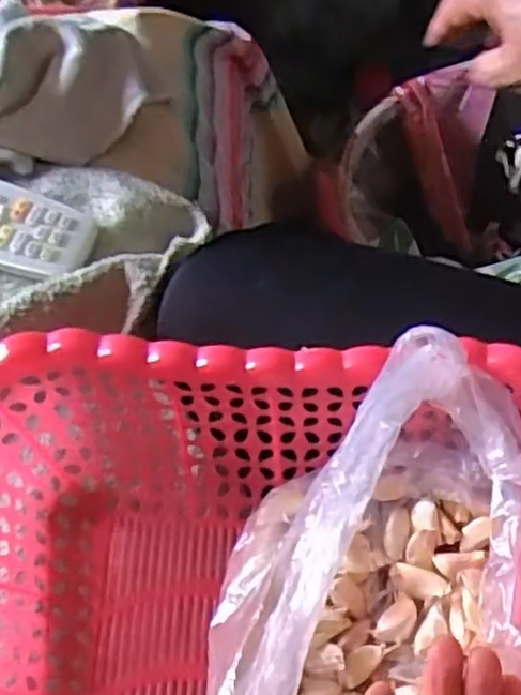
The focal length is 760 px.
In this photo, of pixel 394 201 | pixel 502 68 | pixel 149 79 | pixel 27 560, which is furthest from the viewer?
pixel 394 201

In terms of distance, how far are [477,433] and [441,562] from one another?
0.072 meters

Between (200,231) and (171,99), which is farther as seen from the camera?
(171,99)

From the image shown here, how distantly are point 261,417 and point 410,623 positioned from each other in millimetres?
127

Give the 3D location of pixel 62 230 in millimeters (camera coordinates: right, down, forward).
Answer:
(-112, -63, 499)

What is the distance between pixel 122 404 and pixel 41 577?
0.096 m

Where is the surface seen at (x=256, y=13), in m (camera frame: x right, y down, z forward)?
(0.005, -0.355, 0.934)

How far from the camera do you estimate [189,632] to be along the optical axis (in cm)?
38.1

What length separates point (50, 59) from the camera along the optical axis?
1.839 ft

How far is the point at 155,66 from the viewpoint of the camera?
0.587m

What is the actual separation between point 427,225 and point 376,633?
0.561m

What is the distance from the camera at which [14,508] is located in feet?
1.310

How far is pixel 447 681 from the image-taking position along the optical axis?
0.272 metres

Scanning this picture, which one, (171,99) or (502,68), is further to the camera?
(171,99)

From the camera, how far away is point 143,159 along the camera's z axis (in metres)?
0.564

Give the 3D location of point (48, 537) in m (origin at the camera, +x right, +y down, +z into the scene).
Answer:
(-0.108, 0.101, 0.408)

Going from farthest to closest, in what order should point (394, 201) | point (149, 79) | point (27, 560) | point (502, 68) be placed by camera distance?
point (394, 201) → point (149, 79) → point (502, 68) → point (27, 560)

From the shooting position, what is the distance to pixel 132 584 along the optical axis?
40.5 centimetres

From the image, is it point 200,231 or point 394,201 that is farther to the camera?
point 394,201

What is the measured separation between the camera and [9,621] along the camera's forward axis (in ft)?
1.201

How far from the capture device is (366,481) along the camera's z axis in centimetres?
26.8

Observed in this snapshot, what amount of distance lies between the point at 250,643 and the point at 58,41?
16.33 inches

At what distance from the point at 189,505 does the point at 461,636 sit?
162 mm
